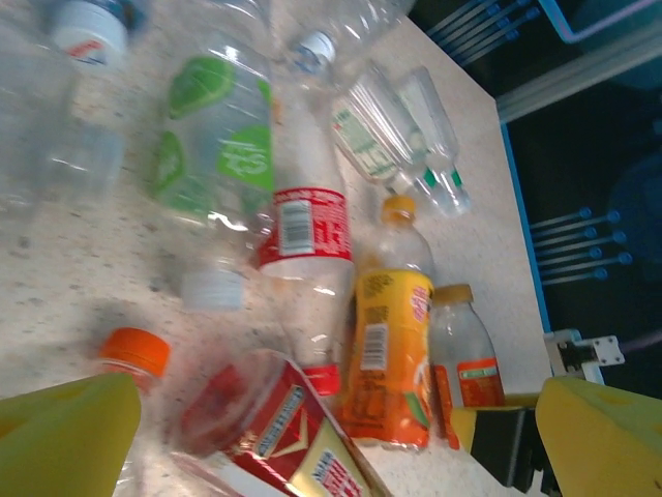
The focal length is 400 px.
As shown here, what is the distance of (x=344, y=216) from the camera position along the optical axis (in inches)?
10.50

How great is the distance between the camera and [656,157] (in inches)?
25.58

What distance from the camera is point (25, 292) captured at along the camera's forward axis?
0.600ft

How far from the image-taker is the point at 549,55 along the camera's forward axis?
2.320ft

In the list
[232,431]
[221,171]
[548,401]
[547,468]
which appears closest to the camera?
[548,401]

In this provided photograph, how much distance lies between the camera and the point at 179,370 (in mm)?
225

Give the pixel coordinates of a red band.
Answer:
(300, 223)

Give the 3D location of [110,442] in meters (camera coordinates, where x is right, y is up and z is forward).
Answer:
(-0.046, -0.041, 0.084)

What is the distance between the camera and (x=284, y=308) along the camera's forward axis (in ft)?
0.947

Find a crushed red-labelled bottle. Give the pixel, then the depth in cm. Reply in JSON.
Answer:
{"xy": [279, 425], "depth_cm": 18.6}

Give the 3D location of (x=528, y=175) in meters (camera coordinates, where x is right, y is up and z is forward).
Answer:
(0.388, 0.142, 0.787)

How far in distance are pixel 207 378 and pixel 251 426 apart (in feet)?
0.232

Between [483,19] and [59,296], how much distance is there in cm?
67.8

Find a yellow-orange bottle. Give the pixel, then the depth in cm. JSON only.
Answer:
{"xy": [388, 357], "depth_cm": 28.3}

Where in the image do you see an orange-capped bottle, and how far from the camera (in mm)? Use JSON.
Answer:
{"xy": [134, 357], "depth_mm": 180}

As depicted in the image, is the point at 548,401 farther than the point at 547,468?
No

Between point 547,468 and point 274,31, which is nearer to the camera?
point 547,468

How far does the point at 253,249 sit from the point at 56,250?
9.7cm

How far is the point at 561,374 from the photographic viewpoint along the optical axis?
31.9cm

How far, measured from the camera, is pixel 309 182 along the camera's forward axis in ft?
0.836

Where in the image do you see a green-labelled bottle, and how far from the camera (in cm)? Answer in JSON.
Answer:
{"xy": [222, 145], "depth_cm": 21.1}

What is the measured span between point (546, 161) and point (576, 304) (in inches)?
10.83
